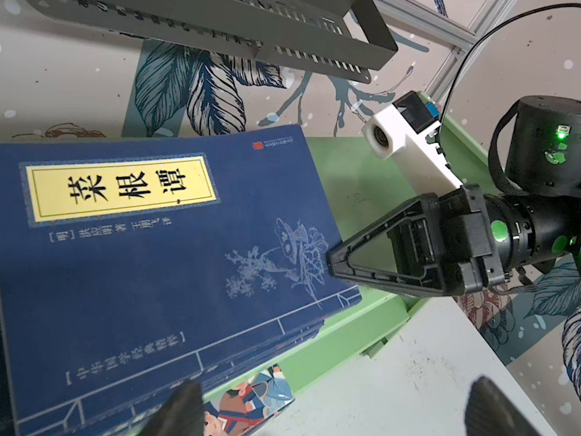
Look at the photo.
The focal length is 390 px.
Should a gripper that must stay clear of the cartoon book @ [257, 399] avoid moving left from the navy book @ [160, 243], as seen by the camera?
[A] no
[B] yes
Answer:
[A] no
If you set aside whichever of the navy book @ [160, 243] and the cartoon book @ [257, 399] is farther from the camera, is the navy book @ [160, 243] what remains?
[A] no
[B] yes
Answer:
[B] yes
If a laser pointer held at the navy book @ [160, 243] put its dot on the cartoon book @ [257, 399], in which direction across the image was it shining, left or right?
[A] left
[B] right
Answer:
[B] right
